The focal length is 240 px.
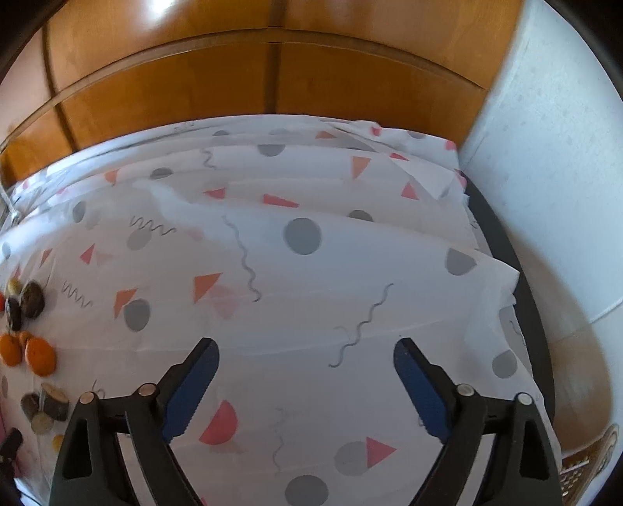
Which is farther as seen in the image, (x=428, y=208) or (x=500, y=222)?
(x=500, y=222)

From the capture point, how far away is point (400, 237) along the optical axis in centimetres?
17.9

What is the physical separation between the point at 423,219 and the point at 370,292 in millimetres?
130

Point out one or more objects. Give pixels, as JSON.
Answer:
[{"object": "white wall", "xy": [544, 175]}]

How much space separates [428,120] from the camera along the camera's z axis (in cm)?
31.9

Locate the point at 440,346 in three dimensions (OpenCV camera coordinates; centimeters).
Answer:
(11.9, 6.7, 18.1)

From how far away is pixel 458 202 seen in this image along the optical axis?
0.28m

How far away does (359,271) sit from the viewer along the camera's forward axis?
19.2 centimetres

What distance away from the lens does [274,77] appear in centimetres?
25.1

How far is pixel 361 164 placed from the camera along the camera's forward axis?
0.836 feet

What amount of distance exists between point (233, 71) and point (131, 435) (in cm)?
37.7

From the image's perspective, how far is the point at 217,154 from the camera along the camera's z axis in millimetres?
229

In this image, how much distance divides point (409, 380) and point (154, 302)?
19.6cm

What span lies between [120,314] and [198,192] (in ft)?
0.47

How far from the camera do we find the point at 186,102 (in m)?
0.26

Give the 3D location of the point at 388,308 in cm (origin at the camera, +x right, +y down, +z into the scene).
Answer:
(6.9, 3.1, 19.1)

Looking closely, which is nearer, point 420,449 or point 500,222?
point 420,449

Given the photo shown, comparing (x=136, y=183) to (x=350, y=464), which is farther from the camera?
(x=136, y=183)
